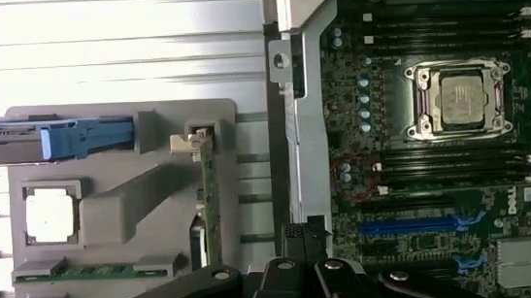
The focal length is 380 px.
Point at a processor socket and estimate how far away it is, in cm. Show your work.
Location: (458, 93)
Edge pixels: (415, 102), (502, 97)
Size in the image = √((502 − 415)² + (102 − 97)²) = 87 px
True size ≈ 8.4 cm
Depth = focal length × true size / size in the image = 380 × 8.4 / 87 = 36.7 cm
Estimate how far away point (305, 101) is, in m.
0.220
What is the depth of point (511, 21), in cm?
35.4
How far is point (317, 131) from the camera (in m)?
0.211
